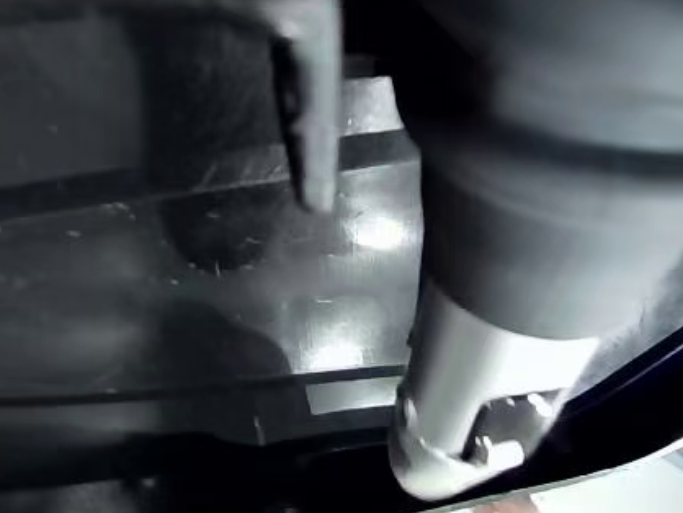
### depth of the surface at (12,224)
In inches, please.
Approx. 4.2 inches

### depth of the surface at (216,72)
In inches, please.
Approx. 3.6 inches

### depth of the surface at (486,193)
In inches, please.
Approx. 2.6 inches

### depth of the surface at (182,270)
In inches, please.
Approx. 4.7 inches

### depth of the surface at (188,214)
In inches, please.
Approx. 4.3 inches

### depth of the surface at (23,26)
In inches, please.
Approx. 3.2 inches

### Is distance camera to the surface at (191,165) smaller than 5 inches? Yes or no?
Yes

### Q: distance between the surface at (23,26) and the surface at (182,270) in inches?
Approx. 2.2 inches

